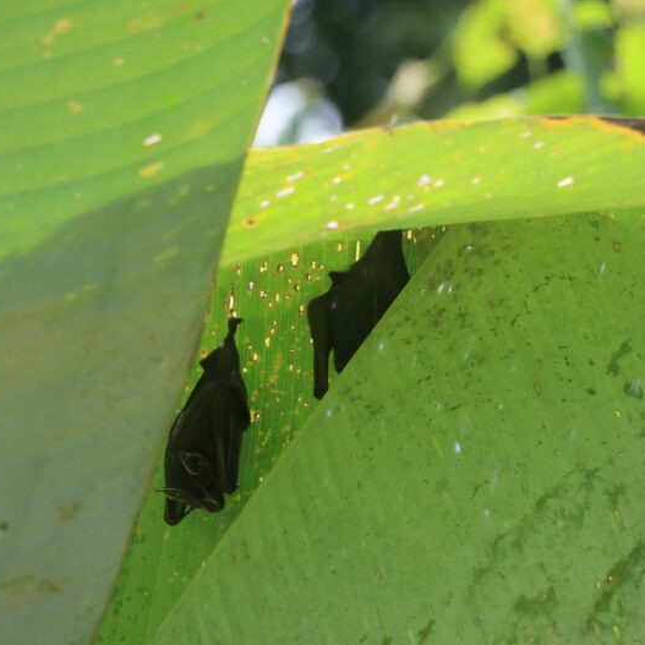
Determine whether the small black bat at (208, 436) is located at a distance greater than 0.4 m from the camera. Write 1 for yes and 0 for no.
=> 1
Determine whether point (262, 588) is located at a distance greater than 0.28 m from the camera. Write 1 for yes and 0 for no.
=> 1
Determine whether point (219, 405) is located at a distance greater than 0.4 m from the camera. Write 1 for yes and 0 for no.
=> 1
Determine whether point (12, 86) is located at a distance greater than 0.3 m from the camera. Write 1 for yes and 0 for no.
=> 1
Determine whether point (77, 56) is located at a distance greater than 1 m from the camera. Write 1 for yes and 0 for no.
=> 0
